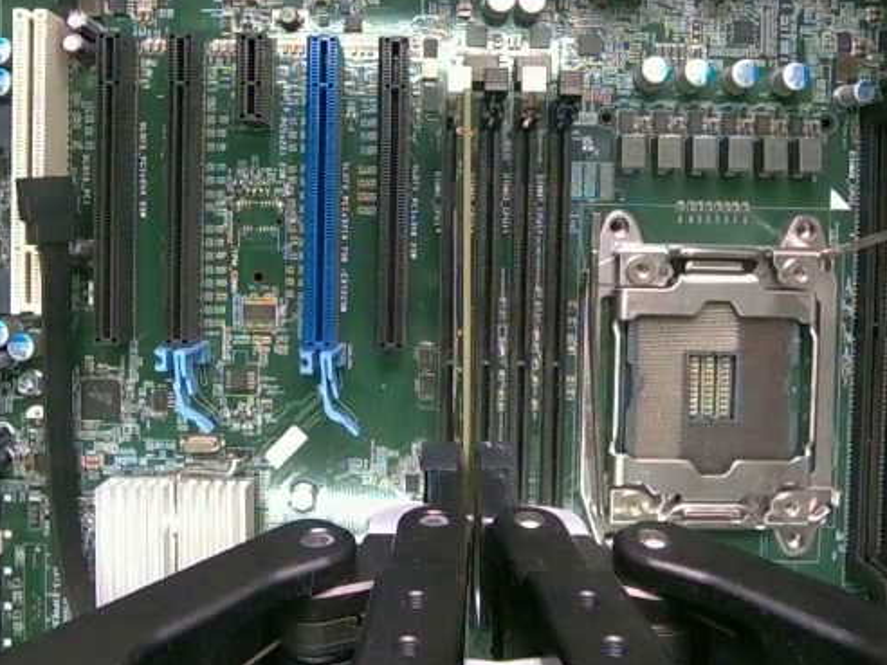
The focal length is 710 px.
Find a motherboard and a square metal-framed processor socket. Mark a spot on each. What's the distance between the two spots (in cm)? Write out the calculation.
Motherboard: at (424, 175), depth ~ 21.1 cm
Square metal-framed processor socket: at (713, 352), depth ~ 20.9 cm
Offset in the image plane ~ 10.0 cm
Depth offset = 21.1 - 20.9 = 0.2 cm
Total distance = sqrt(offset in the image plane**2 + depth offset**2) = sqrt(10.0**2 + 0.2**2) = 10.0 cm
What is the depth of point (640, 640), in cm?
7.6
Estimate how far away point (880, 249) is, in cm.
20.9
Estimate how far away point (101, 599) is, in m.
0.204
